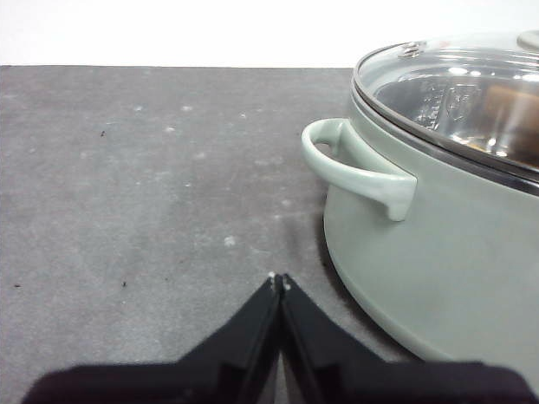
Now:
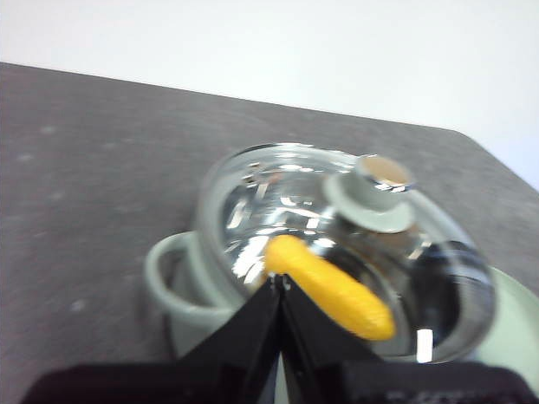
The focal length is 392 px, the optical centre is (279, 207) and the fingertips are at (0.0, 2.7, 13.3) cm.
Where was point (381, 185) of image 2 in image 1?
out of view
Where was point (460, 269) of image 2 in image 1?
out of view
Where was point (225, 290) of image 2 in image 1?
[404, 157]
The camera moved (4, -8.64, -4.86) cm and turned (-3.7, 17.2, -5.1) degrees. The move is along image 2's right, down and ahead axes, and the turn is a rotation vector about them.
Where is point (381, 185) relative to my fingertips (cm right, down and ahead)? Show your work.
Match in image 1: out of view, so can't triangulate
Depth by eye ≈ 27.0 cm
Right of the camera = (x - centre x) * depth / focal length = (381 - 279) * 27.0 / 392 = 7.0 cm
Down from the camera = (y - centre y) * depth / focal length = (185 - 207) * 27.0 / 392 = -1.5 cm
Offset = (right, down, depth) - fingertips = (7.0, -1.5, 27.0) - (0.0, 2.7, 13.3) = (7.0, -4.2, 13.7) cm
If I closed now, would that point be between the fingertips? no
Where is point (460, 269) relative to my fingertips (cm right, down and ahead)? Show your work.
Match in image 1: out of view, so can't triangulate
Depth by eye ≈ 33.7 cm
Right of the camera ≈ 15.4 cm
Down from the camera ≈ 5.2 cm
Offset = (right, down, depth) - fingertips = (15.4, 5.2, 33.7) - (0.0, 2.7, 13.3) = (15.4, 2.5, 20.4) cm
If I closed now, would that point be between the fingertips? no
